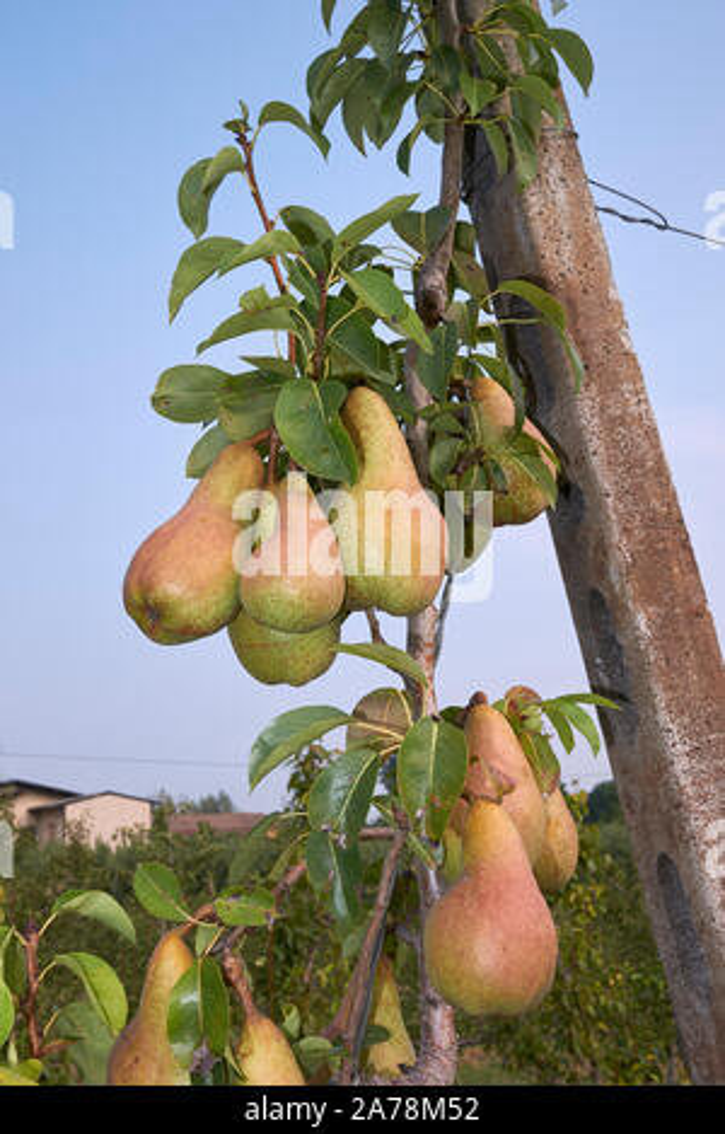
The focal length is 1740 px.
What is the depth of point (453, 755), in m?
0.92
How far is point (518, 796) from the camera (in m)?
0.98
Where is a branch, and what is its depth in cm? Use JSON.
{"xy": [366, 968], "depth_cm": 97.5}
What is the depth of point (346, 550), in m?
0.94
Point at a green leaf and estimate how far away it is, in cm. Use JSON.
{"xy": [431, 770], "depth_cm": 91.8}
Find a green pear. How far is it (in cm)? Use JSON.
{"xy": [387, 516], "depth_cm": 93.8}
